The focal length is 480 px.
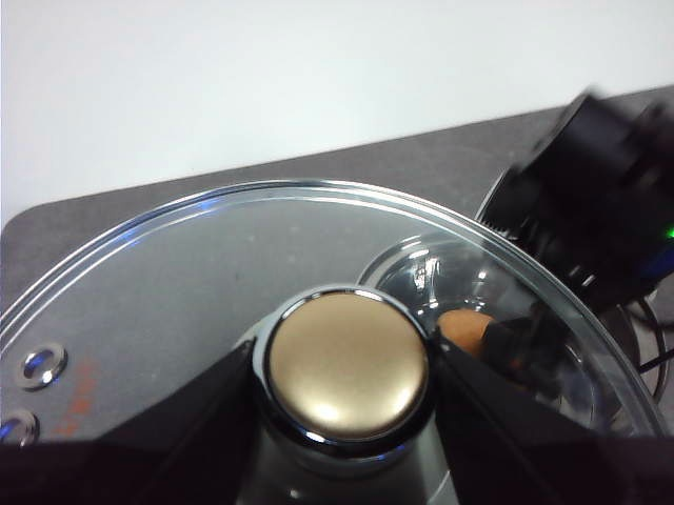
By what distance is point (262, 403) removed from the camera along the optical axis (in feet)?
0.34

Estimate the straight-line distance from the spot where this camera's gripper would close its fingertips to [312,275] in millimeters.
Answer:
64

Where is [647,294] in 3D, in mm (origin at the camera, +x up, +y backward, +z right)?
(-25, -299, 188)

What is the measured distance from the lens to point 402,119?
0.86 meters

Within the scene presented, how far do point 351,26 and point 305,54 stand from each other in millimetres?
80

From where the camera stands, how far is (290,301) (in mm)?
121

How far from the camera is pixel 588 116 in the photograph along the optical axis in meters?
0.27

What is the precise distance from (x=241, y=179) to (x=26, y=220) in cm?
34.9

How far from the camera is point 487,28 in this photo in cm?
78.8

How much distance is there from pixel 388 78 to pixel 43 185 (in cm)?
58.4

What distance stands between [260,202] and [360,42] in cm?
62.1

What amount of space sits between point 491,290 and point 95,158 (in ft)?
2.42

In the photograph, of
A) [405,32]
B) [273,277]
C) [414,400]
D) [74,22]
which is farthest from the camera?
[405,32]

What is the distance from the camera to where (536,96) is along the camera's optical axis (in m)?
0.91

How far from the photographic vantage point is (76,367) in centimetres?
16.1

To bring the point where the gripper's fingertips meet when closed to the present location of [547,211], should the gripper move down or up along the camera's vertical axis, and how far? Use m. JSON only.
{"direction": "up", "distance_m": 0.052}

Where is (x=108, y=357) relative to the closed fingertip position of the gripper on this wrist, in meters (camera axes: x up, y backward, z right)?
(-0.009, -0.031, -0.080)

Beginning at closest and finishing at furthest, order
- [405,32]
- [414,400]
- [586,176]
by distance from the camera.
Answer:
1. [414,400]
2. [586,176]
3. [405,32]

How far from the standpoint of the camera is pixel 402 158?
0.84 meters

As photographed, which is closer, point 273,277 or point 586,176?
point 273,277

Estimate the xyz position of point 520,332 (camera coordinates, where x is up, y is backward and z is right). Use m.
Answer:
(-0.033, -0.197, 0.072)

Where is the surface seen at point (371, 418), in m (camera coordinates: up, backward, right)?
(-0.035, -0.100, 0.006)

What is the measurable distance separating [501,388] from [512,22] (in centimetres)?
84.3

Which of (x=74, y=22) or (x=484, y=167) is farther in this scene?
(x=484, y=167)

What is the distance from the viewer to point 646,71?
3.081 ft

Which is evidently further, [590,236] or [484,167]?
[484,167]

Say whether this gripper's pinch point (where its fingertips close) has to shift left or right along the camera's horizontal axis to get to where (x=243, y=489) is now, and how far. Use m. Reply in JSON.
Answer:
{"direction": "left", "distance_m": 0.022}
